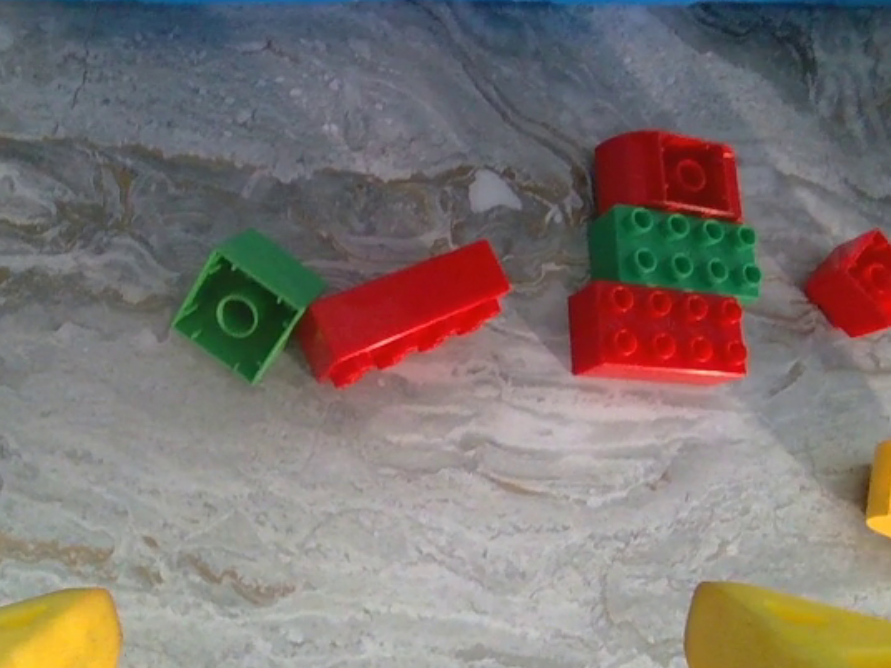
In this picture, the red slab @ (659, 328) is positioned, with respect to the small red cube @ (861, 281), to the left.
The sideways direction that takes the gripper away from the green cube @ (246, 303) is right.
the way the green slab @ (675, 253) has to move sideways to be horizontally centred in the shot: left.
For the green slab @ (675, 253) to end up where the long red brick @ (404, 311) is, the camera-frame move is 10.4 centimetres to the left, 2.7 centimetres down and 4.9 centimetres back.
